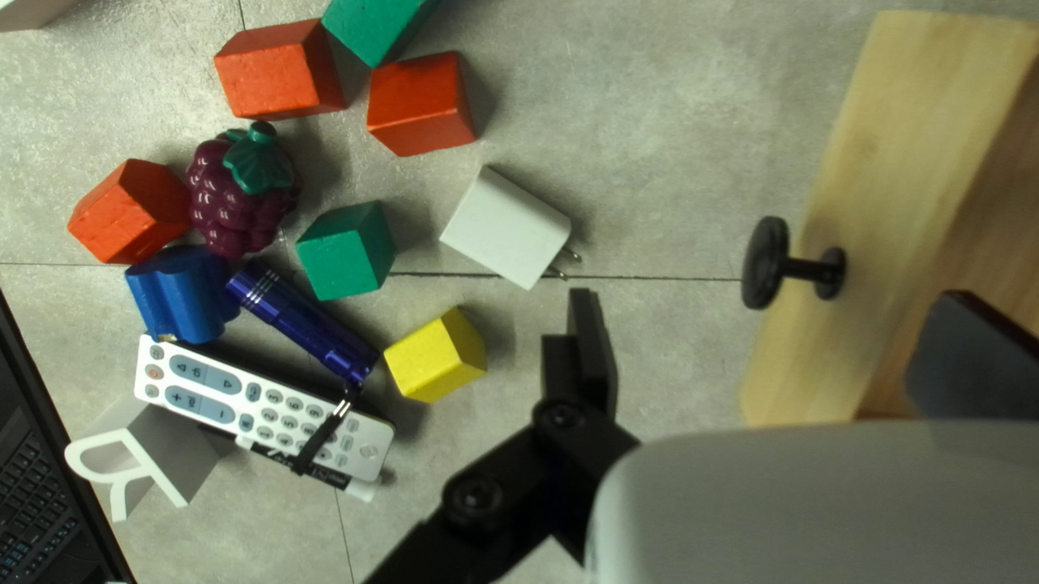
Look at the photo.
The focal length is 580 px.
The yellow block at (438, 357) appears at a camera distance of 29.8 cm.
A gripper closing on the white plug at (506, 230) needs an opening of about 5.2 cm.
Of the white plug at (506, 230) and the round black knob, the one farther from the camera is the white plug.
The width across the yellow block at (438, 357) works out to 5.2 cm.
